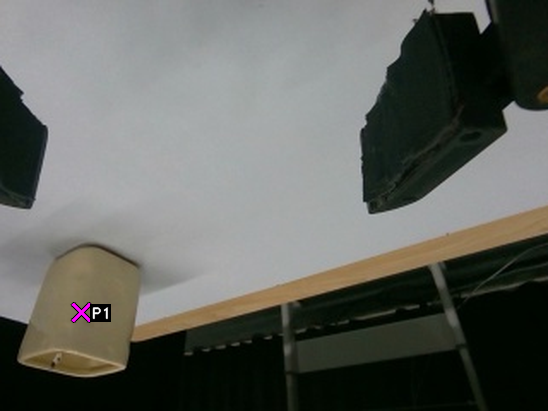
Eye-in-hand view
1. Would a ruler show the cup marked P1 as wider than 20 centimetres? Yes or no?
No
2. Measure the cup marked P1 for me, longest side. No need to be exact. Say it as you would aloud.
Fourteen centimetres
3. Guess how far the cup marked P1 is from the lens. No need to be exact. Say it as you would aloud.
Thirty-four centimetres
